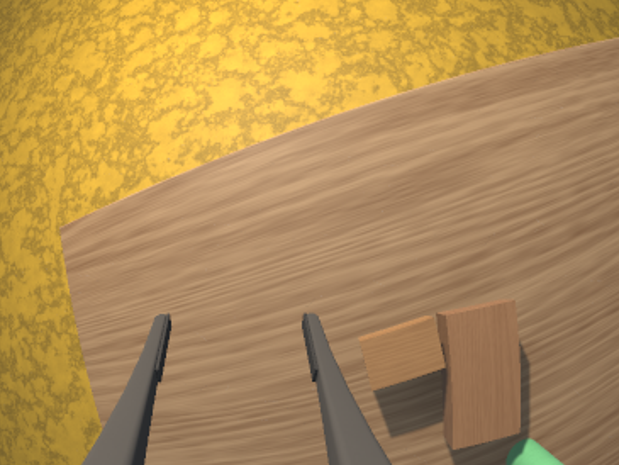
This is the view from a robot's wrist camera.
What is the depth value of the block near (402, 352), in centimetres? roughly 26.0 centimeters
In terms of distance from the camera, does the surface at (487, 84) exceed the surface at (416, 82)? Return a boolean. false
Tell me the distance from the viewpoint to the surface at (319, 190). In centimetres, please. roughly 31.3 centimeters
